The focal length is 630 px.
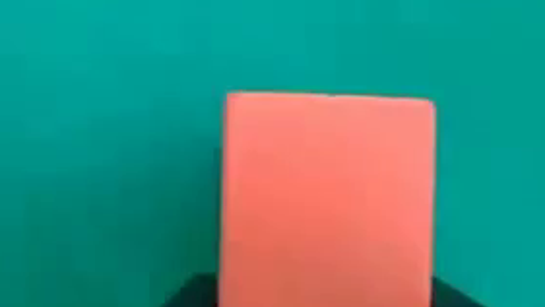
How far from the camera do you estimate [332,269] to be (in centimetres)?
8.9

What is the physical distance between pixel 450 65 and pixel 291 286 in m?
0.078

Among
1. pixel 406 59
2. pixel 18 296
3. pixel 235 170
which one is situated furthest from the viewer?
pixel 406 59

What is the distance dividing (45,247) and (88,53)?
40mm

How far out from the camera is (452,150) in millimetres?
142

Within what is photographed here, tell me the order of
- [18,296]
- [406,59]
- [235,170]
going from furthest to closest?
[406,59] → [18,296] → [235,170]

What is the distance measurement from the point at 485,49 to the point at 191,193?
75 mm

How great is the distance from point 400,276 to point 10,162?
0.078m

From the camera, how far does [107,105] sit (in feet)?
0.412

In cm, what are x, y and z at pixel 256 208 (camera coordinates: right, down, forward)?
(-0.2, 0.8, 8.8)

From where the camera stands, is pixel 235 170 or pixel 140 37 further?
pixel 140 37

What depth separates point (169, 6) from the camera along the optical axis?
0.428 feet

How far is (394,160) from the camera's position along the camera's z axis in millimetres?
90

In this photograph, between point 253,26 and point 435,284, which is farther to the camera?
point 253,26

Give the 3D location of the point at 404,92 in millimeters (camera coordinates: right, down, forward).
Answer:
(29, -13, 141)

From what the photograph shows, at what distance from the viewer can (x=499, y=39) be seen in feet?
0.484

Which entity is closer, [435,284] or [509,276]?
[435,284]

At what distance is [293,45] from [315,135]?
0.051 m

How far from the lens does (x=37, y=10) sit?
0.124m

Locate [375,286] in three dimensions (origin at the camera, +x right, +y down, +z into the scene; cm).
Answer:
(1.5, 1.9, 8.9)

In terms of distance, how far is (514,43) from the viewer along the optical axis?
0.486ft

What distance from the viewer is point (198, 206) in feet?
0.419

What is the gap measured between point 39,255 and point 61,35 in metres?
0.044
